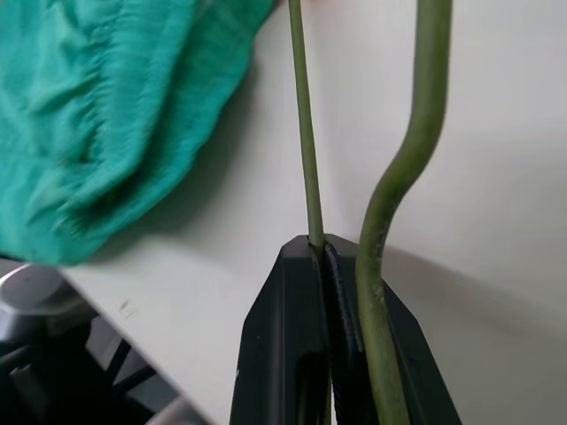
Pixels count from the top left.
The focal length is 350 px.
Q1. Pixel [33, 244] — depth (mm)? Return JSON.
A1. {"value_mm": 153}

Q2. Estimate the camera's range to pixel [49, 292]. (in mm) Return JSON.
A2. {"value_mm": 349}

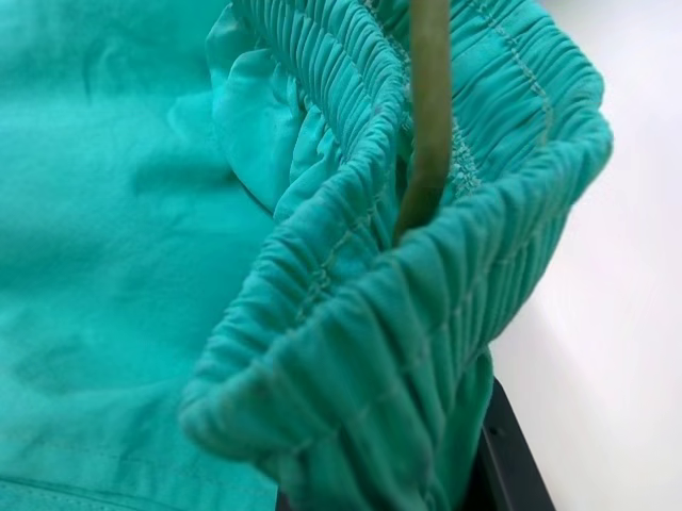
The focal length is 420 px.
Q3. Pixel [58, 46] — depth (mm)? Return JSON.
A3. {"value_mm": 151}

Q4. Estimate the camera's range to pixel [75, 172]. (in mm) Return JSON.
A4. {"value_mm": 136}

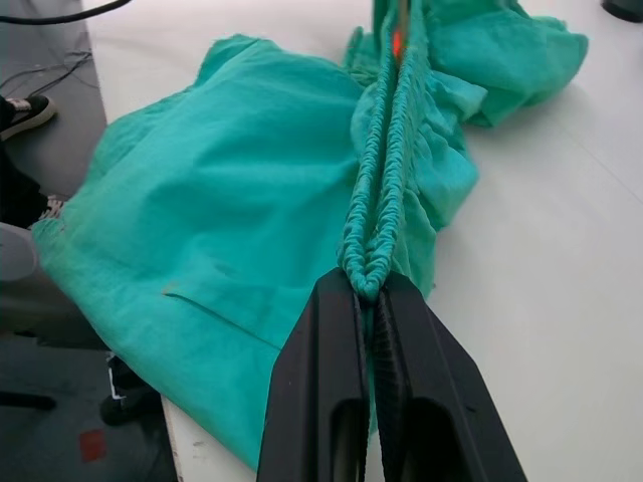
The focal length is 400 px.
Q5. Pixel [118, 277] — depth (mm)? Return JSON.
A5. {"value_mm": 184}

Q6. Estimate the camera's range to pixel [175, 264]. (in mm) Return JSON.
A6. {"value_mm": 186}

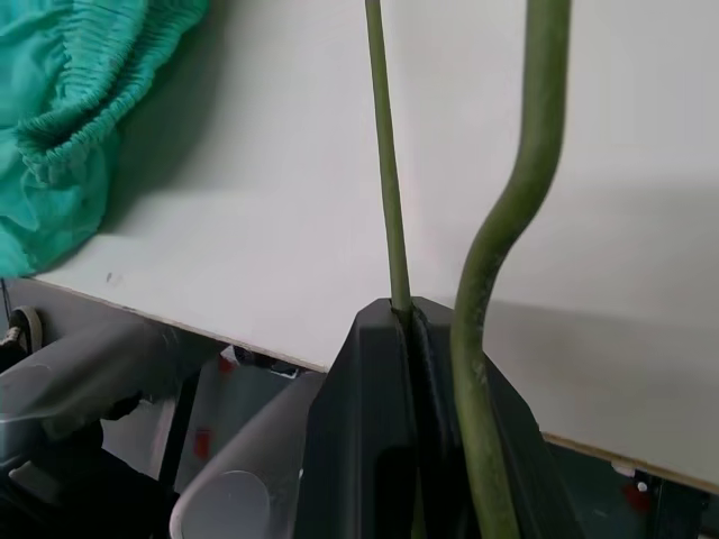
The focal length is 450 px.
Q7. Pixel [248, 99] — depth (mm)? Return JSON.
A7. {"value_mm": 171}

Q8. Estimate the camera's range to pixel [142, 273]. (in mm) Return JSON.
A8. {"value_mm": 189}

